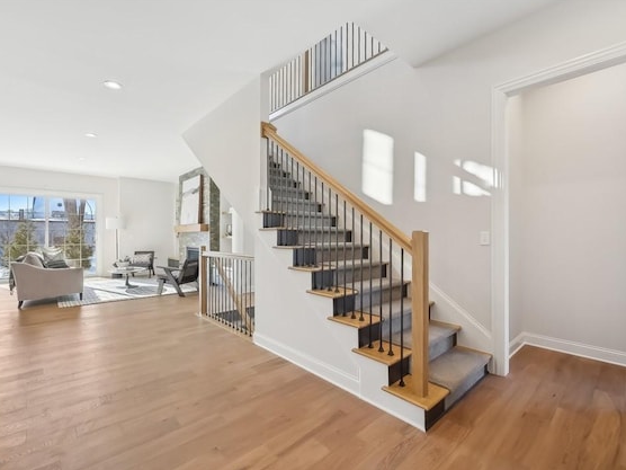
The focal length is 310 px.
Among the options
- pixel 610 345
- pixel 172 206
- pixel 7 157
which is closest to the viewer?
pixel 610 345

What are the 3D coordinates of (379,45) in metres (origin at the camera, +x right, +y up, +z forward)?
(0.78, 2.23, 3.69)

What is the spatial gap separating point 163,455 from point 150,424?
0.34 metres

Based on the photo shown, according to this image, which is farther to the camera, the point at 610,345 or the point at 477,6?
the point at 610,345

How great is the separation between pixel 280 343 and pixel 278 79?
4.52 m

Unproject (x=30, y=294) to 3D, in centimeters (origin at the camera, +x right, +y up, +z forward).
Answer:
(-452, -96, 470)

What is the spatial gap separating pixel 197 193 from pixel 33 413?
615 centimetres

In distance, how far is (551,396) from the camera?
233 centimetres

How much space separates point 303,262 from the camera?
9.37ft

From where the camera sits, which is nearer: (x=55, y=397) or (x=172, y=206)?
(x=55, y=397)

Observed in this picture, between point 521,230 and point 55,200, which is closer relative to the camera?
point 521,230

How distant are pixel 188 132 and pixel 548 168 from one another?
4503 millimetres

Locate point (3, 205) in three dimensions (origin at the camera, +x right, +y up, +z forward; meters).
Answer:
(-7.31, 0.69, 6.89)

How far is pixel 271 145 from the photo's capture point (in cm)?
327

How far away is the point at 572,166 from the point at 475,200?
1122mm

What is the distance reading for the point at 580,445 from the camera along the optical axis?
1.83m

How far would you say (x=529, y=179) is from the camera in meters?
3.29

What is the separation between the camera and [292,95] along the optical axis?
507 cm

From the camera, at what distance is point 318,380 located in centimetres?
254

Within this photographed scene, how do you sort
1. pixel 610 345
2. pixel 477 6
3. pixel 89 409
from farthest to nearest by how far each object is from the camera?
pixel 610 345 → pixel 477 6 → pixel 89 409

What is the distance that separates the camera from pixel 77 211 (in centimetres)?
798

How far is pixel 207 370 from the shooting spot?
105 inches

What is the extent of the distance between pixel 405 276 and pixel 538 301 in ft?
4.30
